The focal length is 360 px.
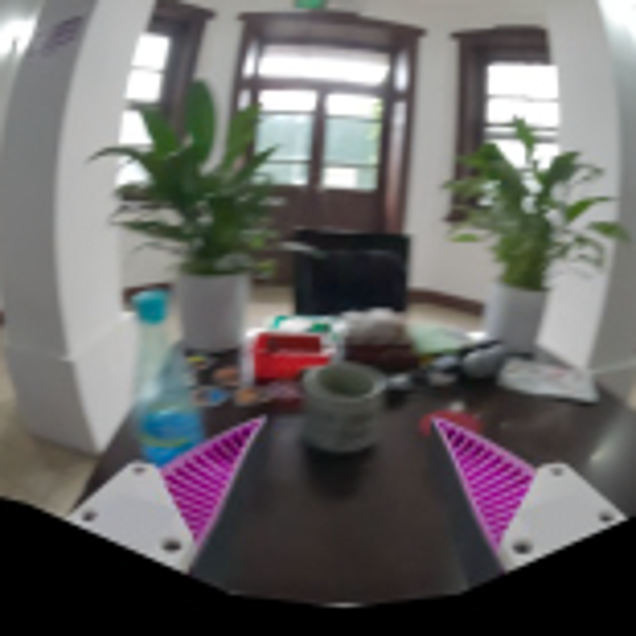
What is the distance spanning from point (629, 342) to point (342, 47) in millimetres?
3542

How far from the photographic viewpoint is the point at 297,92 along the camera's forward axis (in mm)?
3055

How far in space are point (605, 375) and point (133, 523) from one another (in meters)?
1.683

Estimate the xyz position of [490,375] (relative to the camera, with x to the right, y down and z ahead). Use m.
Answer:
(0.280, 0.100, 0.537)

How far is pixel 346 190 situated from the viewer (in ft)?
10.981

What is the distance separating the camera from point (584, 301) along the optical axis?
1.132 m

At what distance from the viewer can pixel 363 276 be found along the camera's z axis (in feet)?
3.947

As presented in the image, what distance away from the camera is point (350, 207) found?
3.397 metres

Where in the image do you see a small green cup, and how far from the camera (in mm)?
[342, 408], 346 mm

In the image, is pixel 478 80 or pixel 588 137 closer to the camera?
pixel 588 137

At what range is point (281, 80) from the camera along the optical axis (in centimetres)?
299.4

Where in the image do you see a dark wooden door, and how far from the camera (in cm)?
(326,133), 318.6 cm

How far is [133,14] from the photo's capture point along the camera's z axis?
0.853 meters

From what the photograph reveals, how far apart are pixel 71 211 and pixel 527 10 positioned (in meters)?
3.656

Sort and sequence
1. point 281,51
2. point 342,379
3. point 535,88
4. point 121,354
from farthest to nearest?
point 281,51, point 535,88, point 121,354, point 342,379

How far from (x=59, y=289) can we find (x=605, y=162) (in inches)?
80.81

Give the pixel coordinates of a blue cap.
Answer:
(149, 309)

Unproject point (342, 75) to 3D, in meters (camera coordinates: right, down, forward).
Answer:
(0.203, -2.387, 2.969)

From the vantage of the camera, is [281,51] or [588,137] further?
[281,51]

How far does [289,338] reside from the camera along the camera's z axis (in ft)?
1.859

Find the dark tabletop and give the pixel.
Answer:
(346, 514)
